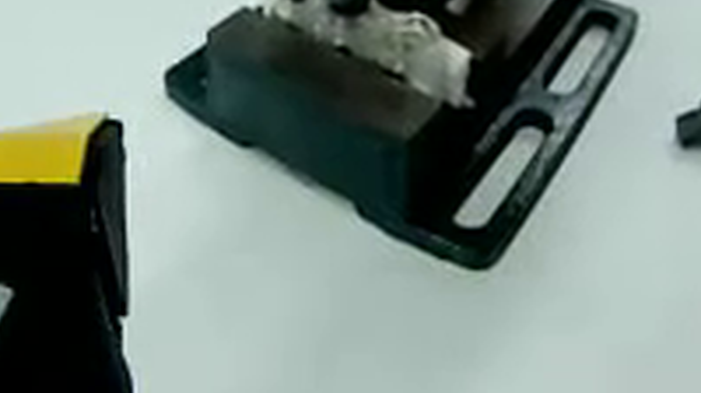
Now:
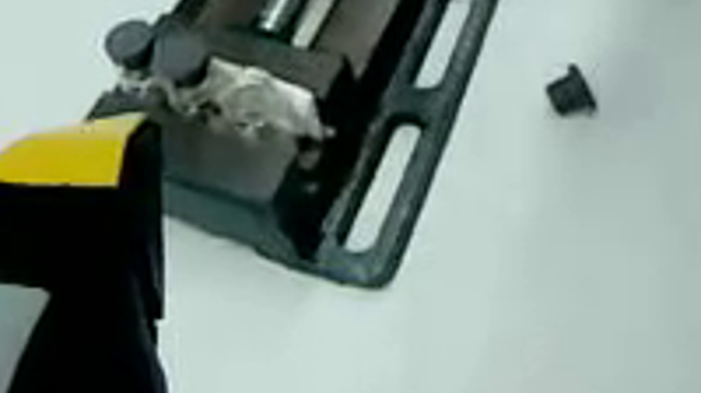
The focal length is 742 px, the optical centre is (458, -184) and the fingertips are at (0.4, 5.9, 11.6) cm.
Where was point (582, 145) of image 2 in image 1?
out of view
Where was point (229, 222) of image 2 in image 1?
[347, 168]
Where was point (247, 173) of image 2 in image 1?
[386, 113]
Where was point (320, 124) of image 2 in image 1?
[463, 92]
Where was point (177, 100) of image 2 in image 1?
[324, 28]
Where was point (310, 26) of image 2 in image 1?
[458, 7]
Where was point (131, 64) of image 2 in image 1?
out of view
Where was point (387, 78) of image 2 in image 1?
[525, 75]
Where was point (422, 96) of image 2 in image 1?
[554, 100]
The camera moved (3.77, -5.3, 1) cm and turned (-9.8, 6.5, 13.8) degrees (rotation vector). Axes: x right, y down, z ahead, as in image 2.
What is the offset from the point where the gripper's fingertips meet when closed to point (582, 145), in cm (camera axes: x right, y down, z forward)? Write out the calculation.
Same point in image 1: out of view, so can't triangulate
Depth by eye ≈ 24.5 cm
Right of the camera ≈ 4.4 cm
Down from the camera ≈ 11.8 cm
From the fingertips = (right, down, depth) - fingertips = (4.4, 11.8, 24.5) - (0.4, 5.9, 11.6) = (4.0, 5.9, 12.9) cm
Between the fingers? no
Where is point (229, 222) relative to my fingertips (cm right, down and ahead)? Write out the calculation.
Same point in image 1: (347, 168)
Lens distortion: too large to triangulate
Depth by eye ≈ 20.3 cm
Right of the camera ≈ -7.3 cm
Down from the camera ≈ 13.0 cm
From the fingertips = (right, down, depth) - fingertips = (-7.3, 13.0, 20.3) - (0.4, 5.9, 11.6) = (-7.7, 7.1, 8.7) cm
Between the fingers? no
